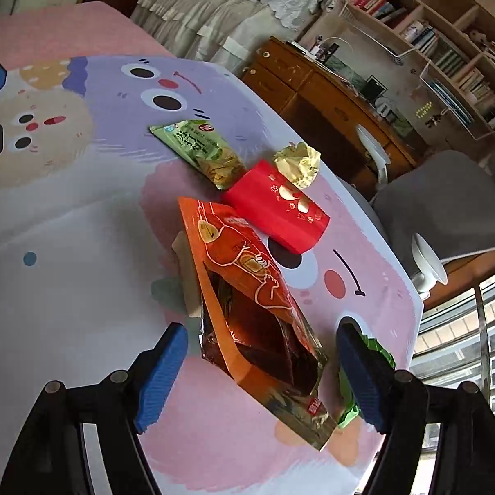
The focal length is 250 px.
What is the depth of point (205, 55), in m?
1.315
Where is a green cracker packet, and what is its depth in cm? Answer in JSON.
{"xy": [195, 141], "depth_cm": 25.3}
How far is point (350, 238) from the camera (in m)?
0.368
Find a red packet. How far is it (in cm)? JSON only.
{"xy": [265, 198], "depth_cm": 22.7}
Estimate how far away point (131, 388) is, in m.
0.067
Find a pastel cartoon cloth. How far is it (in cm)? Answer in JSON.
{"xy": [97, 214], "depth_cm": 16.5}
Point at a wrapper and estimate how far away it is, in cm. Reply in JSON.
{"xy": [297, 163], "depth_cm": 29.4}
